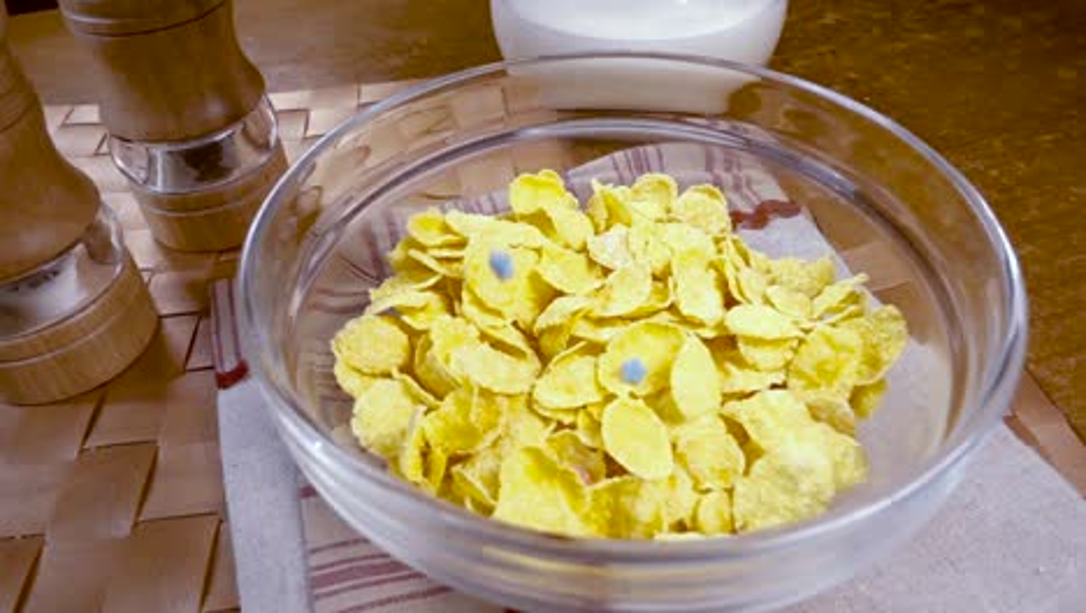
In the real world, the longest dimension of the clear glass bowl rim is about 172 mm.
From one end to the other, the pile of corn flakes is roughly 143 mm.
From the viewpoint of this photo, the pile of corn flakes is 396 mm away.
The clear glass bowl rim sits 324 mm from the camera.
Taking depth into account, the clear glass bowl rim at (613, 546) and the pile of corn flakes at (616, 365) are 80 mm apart.
